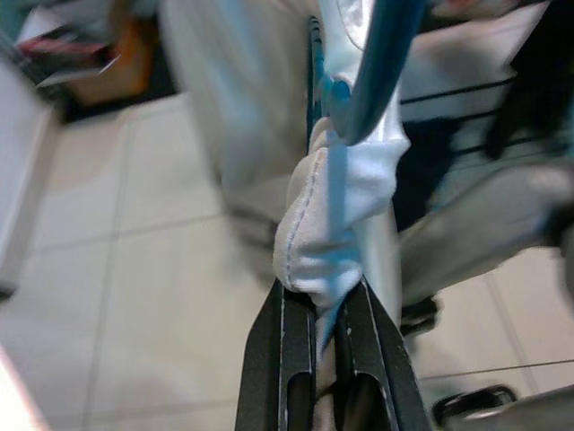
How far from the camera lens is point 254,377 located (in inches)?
2.59

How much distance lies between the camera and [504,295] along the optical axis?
34.61 inches

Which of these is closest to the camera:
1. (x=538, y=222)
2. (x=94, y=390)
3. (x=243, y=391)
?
(x=243, y=391)

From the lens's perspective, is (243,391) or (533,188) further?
(533,188)

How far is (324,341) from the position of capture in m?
0.08

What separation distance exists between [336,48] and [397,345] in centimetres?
7.4

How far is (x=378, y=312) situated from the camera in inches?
3.15

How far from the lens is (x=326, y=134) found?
0.257 ft

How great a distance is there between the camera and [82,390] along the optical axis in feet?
3.03

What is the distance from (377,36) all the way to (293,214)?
3.7 centimetres

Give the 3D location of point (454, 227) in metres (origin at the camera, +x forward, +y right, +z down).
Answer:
(0.416, 0.189, 0.016)

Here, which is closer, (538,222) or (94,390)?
(538,222)

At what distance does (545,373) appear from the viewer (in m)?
0.79

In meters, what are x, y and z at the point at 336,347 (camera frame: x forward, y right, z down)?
(0.077, 0.010, 0.029)

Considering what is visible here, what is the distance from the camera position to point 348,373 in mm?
71

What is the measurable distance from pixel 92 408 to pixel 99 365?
0.10 meters

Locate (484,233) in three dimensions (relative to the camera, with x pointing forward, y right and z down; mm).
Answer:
(390, 210, 21)

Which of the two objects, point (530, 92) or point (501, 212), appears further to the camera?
point (530, 92)

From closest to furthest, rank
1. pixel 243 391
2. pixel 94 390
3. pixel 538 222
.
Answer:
pixel 243 391, pixel 538 222, pixel 94 390

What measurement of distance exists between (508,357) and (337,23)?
93.5 centimetres

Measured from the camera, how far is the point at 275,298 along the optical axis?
7.8 cm

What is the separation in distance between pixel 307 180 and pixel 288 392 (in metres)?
0.04
